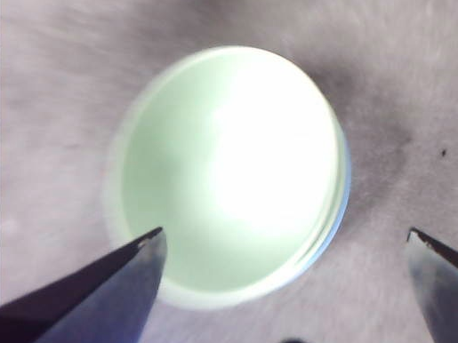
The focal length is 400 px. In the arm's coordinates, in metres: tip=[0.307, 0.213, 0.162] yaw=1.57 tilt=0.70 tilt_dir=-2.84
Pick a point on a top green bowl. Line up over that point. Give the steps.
Top green bowl: at (231, 171)
Going straight down, the gripper lands at: (338, 260)
Gap right in the image ≈ -0.075 m
Gap up in the image ≈ 0.064 m
Image right, in the arm's axes = (cos(yaw), sin(yaw)) = (cos(1.57), sin(1.57)) = (0.001, 1.000)
Image up, in the arm's axes = (-sin(yaw), cos(yaw)) = (-1.000, 0.001)
Move = gap right × image right + gap up × image up = -0.075 × (0.001, 1.000) + 0.064 × (-1.000, 0.001) = (-0.064, -0.075) m
Target = tip + move = (0.307, 0.213) + (-0.064, -0.075) = (0.243, 0.138) m
Length of the move = √((-0.064)² + (-0.075)²) = 0.099 m
Lined up to begin with (within 0.02 m)? 0.099 ≥ 0.02, so no
